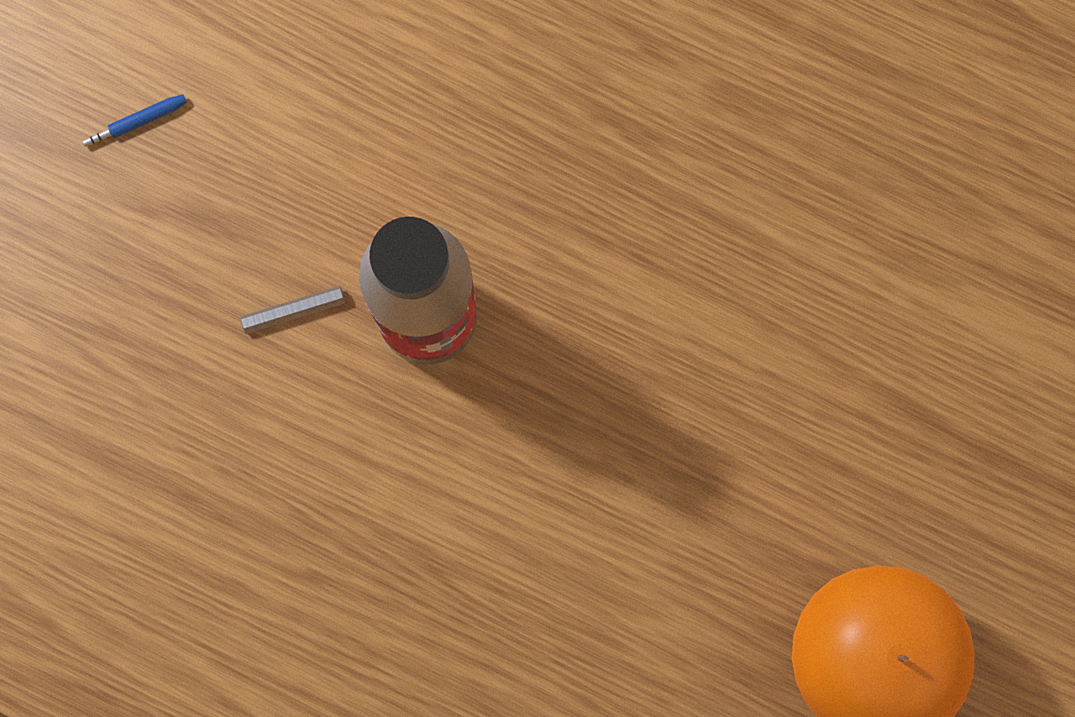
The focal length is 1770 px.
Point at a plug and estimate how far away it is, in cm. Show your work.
Pixel: (138, 119)
Opposite edges: (83, 144), (185, 98)
Apparent span = √((185 - 83)² + (144 - 98)²) = 112 px
Actual span ≈ 5.1 cm
Depth = focal length × actual span / apparent span = 1770 × 5.1 / 112 = 80.6 cm
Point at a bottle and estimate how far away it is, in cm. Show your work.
Pixel: (419, 290)
Opposite edges: (371, 313), (470, 265)
Apparent span = √((470 - 371)² + (313 - 265)²) = 110 px
Actual span ≈ 4.4 cm
Depth = focal length × actual span / apparent span = 1770 × 4.4 / 110 = 70.8 cm
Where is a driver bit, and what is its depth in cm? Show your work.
Pixel: (292, 310)
Opposite edges: (242, 325), (343, 294)
Apparent span = √((343 - 242)² + (325 - 294)²) = 106 px
Actual span ≈ 4.8 cm
Depth = focal length × actual span / apparent span = 1770 × 4.8 / 106 = 80.2 cm
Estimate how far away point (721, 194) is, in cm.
82.2
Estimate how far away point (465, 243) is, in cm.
81.7
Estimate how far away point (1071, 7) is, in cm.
83.6
